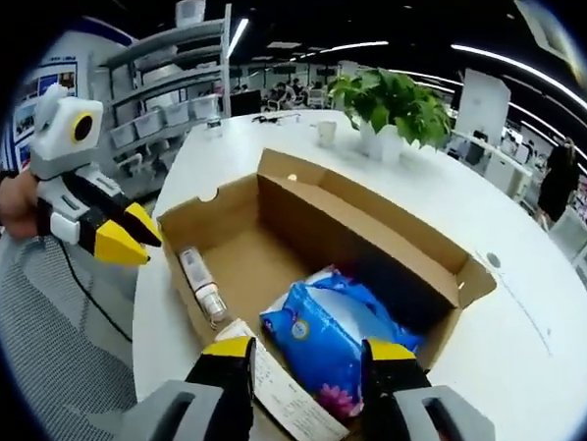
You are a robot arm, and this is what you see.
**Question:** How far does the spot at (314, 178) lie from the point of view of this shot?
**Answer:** Depth: 15.0 inches.

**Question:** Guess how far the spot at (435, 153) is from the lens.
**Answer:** Depth: 30.8 inches.

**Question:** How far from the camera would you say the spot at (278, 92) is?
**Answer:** Approximately 192.7 inches.

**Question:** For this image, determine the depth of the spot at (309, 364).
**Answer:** Approximately 5.2 inches.

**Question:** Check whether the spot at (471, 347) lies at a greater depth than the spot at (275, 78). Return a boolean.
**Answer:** false

